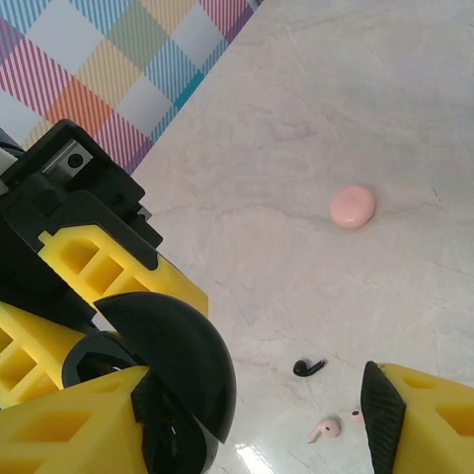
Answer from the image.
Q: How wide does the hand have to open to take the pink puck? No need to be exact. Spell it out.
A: Fifty-one millimetres
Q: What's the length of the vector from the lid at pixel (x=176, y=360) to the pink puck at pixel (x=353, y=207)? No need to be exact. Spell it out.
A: Three hundred fifty-eight millimetres
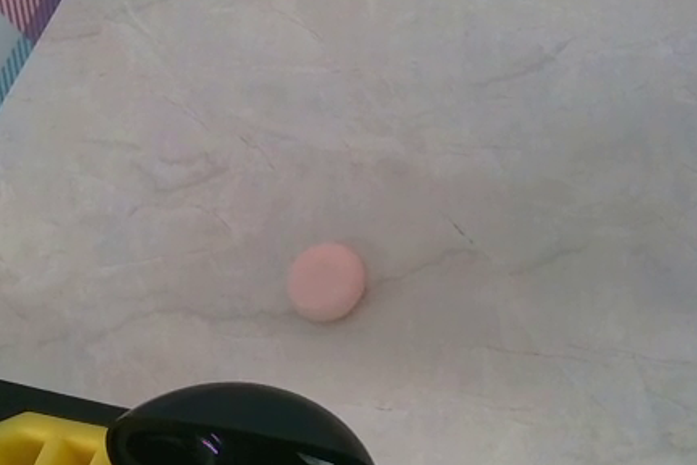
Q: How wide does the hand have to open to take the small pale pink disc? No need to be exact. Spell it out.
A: Forty-nine millimetres
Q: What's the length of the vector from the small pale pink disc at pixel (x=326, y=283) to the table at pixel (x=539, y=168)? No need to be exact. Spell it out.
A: One hundred forty-one millimetres
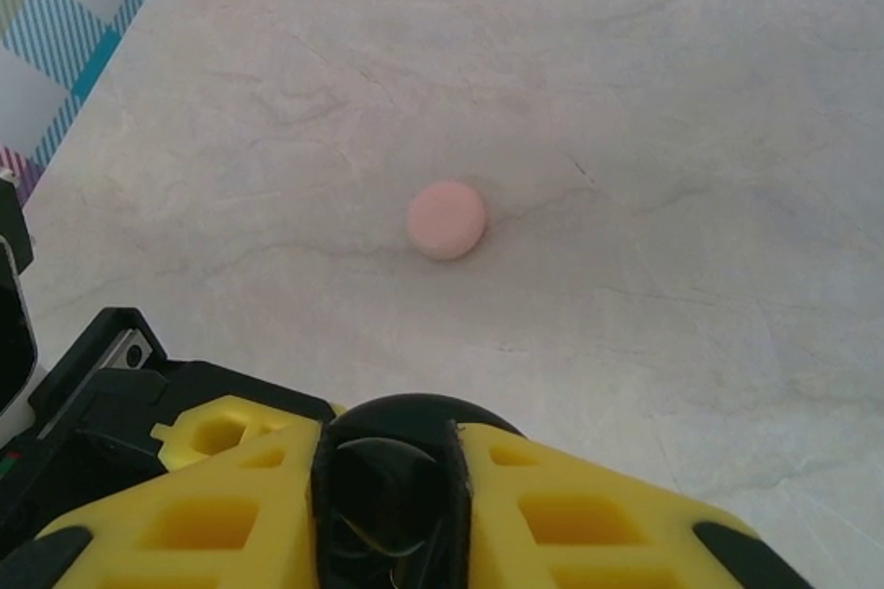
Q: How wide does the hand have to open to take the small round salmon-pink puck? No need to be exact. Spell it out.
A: Fifty millimetres
